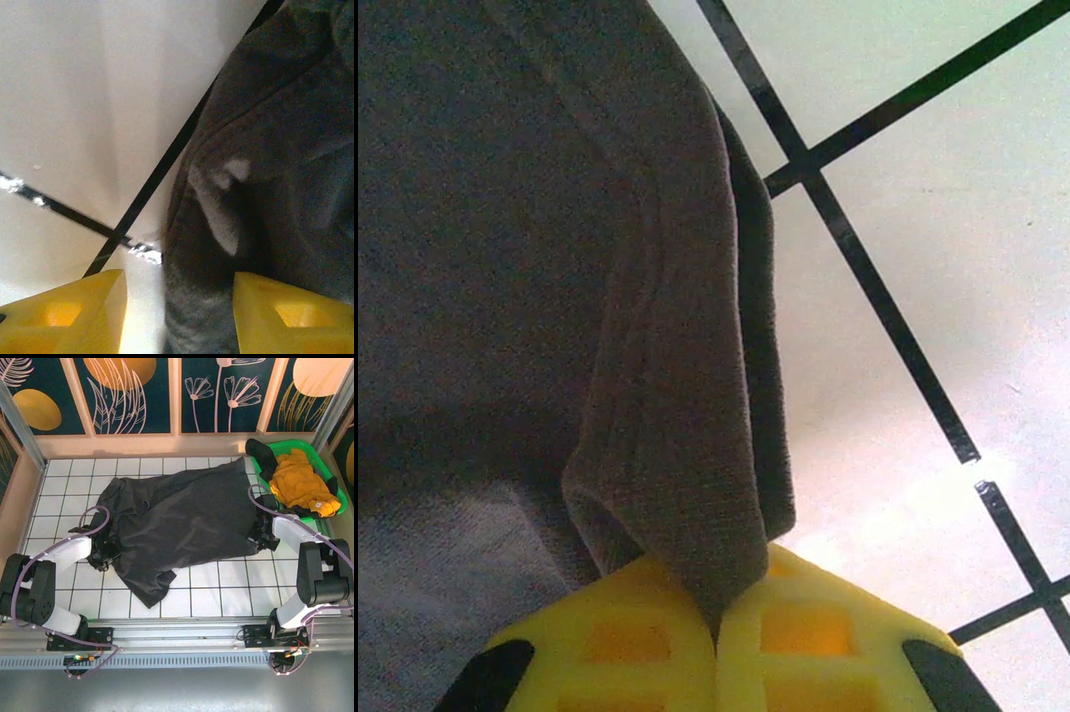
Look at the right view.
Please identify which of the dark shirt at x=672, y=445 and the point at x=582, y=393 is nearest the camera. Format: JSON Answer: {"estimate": "dark shirt at x=672, y=445"}
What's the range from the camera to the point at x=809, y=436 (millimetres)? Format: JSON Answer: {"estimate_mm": 116}
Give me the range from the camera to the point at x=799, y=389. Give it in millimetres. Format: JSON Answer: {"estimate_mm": 115}
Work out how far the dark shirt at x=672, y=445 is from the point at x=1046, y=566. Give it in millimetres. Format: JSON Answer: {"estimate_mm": 88}
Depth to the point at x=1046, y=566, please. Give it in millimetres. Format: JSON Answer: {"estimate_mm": 120}
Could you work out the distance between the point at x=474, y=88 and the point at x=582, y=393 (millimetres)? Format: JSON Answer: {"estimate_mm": 57}
